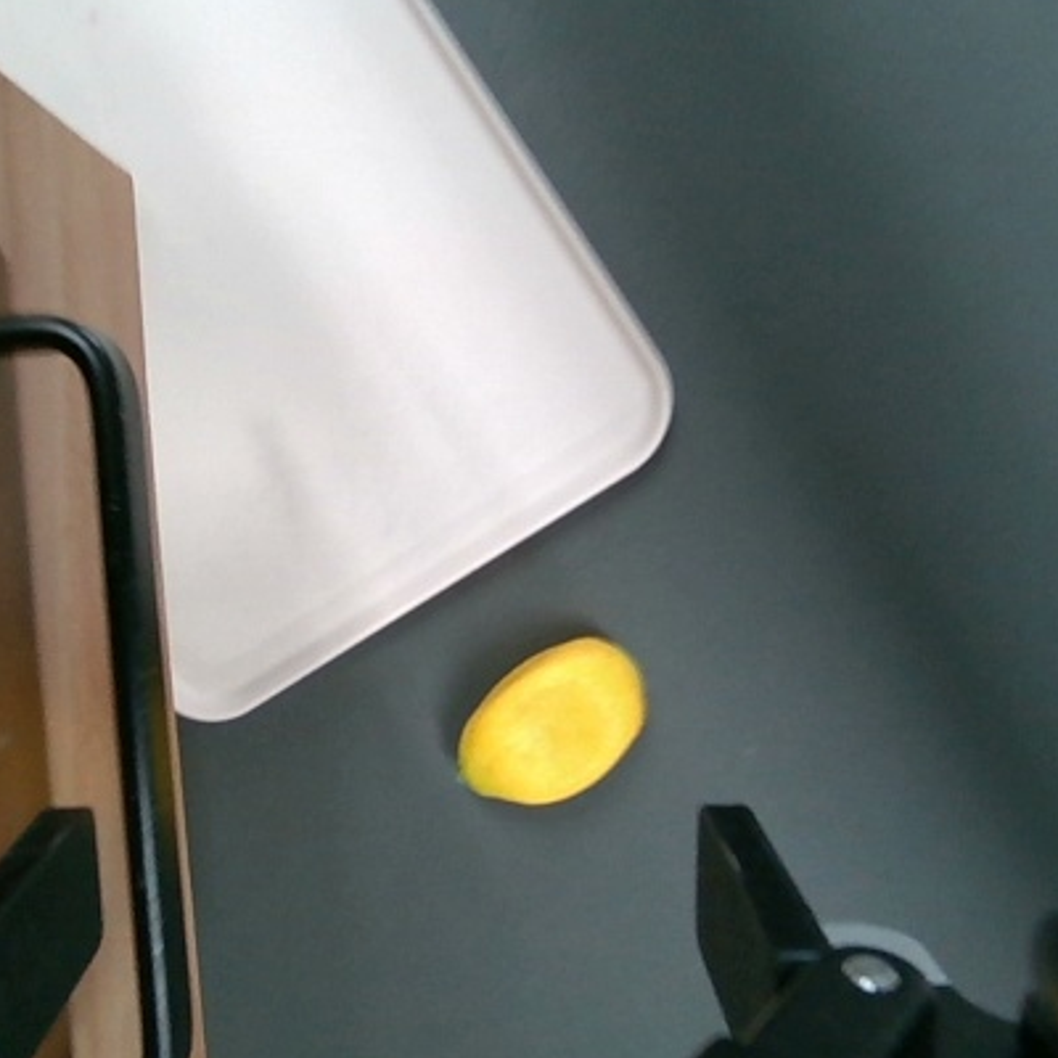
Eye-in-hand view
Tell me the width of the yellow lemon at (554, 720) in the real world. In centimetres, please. Approx. 5.6 centimetres.
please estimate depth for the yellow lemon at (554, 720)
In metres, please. Approx. 0.413 metres.
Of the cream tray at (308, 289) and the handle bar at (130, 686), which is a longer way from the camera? The cream tray.
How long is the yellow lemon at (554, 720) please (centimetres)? Approx. 8.4 centimetres.
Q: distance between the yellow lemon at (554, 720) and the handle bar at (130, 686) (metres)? Approx. 0.255 metres.
